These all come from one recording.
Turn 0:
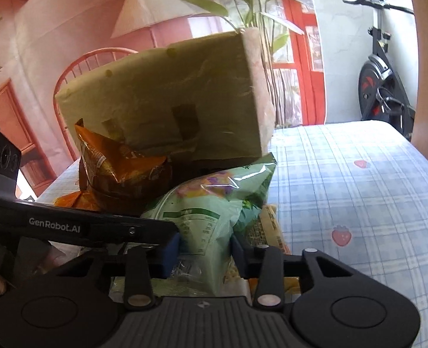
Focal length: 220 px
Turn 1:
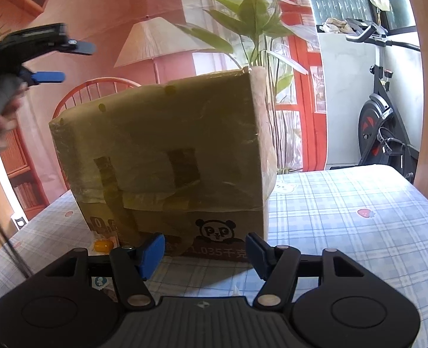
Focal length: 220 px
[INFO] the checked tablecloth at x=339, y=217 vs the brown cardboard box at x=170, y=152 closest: brown cardboard box
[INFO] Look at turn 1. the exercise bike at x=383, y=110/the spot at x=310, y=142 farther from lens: exercise bike at x=383, y=110
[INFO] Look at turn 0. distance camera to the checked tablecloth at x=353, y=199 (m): 0.25
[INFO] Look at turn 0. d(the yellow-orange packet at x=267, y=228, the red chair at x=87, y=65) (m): 0.65
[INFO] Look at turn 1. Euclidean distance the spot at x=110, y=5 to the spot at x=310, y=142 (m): 0.73
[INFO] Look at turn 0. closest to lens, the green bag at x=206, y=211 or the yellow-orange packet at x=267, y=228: green bag
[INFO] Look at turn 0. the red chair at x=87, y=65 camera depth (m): 0.52
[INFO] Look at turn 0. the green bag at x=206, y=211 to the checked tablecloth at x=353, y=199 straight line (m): 0.21
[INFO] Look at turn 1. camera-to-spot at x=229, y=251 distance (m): 0.25
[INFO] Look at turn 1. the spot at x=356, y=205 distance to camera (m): 0.30
